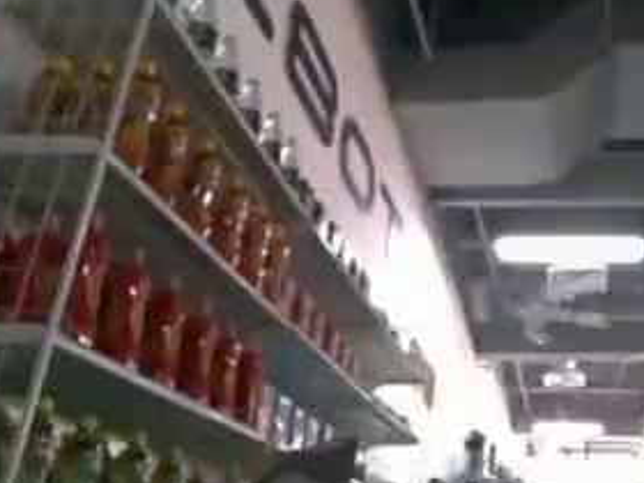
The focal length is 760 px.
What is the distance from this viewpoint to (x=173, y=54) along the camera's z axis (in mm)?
1096

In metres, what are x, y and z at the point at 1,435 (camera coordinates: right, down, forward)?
(-0.313, 0.196, 0.839)

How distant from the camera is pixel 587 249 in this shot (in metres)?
3.193

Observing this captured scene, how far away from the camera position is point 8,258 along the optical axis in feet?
3.020

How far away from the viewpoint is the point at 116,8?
3.448 feet

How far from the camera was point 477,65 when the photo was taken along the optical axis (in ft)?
8.127

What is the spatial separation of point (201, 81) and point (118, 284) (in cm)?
31.4

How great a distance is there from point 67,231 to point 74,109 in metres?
0.176

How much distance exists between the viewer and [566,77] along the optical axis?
91.45 inches

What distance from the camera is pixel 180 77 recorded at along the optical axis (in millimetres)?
1133

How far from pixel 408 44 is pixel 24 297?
2014 mm

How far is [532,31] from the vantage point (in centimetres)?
246.1

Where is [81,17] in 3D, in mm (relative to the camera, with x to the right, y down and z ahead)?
(-297, -285, 1074)

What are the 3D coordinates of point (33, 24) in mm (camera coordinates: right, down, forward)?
(-364, -281, 1105)

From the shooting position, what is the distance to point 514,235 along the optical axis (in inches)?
131.06
